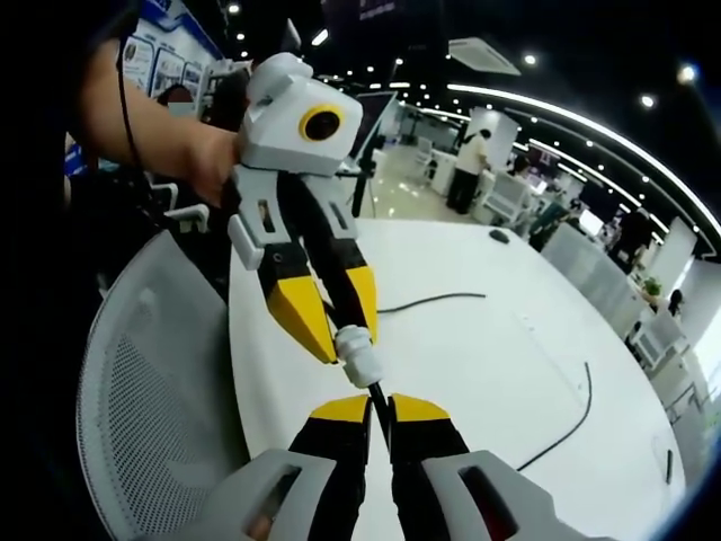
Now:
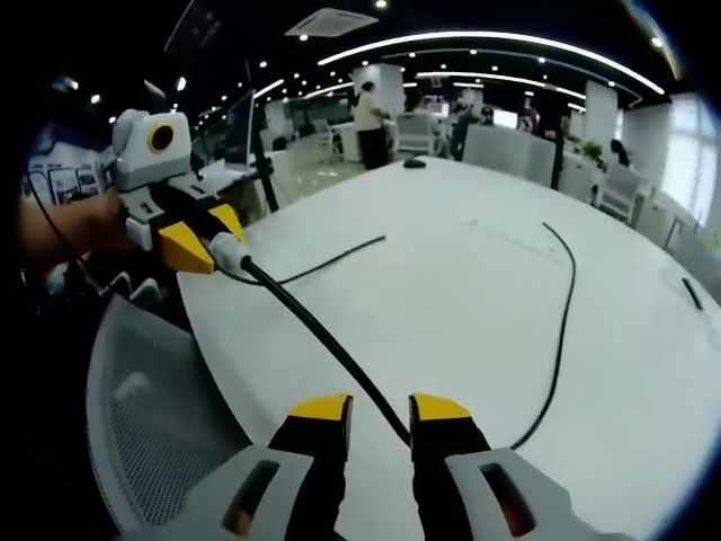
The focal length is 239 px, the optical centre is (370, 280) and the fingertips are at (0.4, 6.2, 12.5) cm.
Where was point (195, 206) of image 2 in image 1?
[329, 247]
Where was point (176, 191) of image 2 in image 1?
[312, 202]
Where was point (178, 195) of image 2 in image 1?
[313, 214]
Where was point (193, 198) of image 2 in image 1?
[330, 232]
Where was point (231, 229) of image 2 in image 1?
[366, 316]
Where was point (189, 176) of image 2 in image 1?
[332, 184]
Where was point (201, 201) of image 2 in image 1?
[339, 242]
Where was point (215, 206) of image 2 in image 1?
[355, 265]
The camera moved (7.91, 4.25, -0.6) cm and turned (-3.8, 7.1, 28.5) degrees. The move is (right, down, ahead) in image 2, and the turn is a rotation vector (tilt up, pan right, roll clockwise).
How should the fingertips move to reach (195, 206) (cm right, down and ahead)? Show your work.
Same point in image 1: (329, 247)
Lens distortion: too large to triangulate
Depth by eye ≈ 13.9 cm
Right of the camera ≈ -13.3 cm
Down from the camera ≈ -5.6 cm
From the fingertips = (right, down, depth) - fingertips = (-13.3, -5.6, 13.9) - (0.4, 6.2, 12.5) = (-13.7, -11.8, 1.4) cm
Is that point where the fingertips would close? no
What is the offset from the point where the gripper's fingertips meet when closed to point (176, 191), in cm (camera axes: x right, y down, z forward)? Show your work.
Same point in image 1: (312, 202)
Lens distortion: too large to triangulate
Depth by eye ≈ 13.9 cm
Right of the camera ≈ -16.2 cm
Down from the camera ≈ -7.4 cm
From the fingertips = (right, down, depth) - fingertips = (-16.2, -7.4, 13.9) - (0.4, 6.2, 12.5) = (-16.6, -13.6, 1.4) cm
Is that point where the fingertips would close? no
